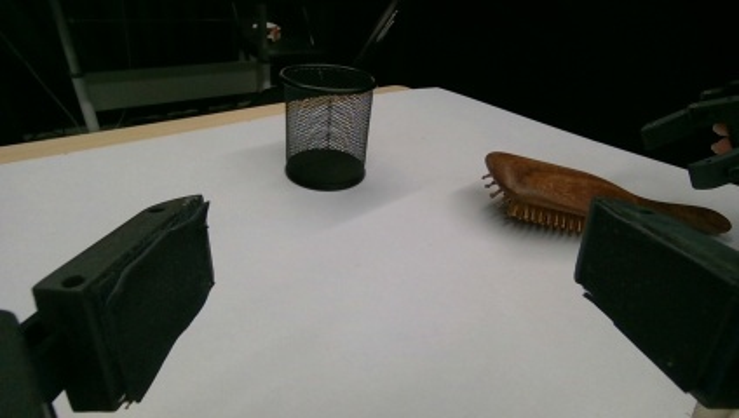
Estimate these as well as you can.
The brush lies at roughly 31 centimetres from the camera.
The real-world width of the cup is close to 8 centimetres.
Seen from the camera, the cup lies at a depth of 33 centimetres.
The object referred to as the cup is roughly 13 centimetres long.
